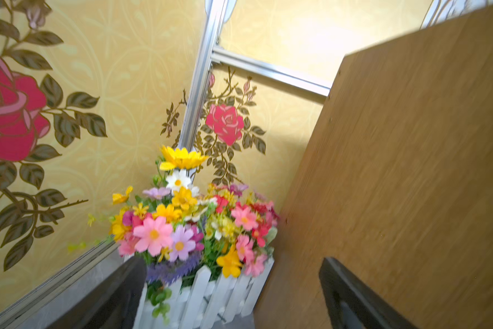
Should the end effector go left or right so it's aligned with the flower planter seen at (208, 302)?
left
